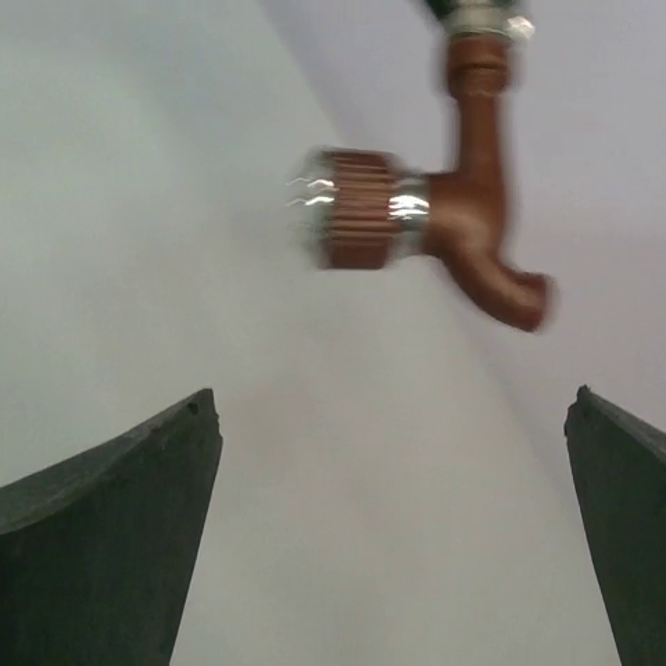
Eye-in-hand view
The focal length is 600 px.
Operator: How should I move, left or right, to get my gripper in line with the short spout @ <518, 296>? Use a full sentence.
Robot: To grasp the short spout @ <518, 296>, the jaws have to slide right.
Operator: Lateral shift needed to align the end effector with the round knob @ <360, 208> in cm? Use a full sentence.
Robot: Measured left/right from the fingertips, the round knob @ <360, 208> sits 1.0 centimetres left.
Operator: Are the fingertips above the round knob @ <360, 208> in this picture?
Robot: No.
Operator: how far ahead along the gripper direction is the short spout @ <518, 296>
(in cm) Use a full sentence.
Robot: The gripper's remaining advance to be level with the short spout @ <518, 296> is 4.4 centimetres.
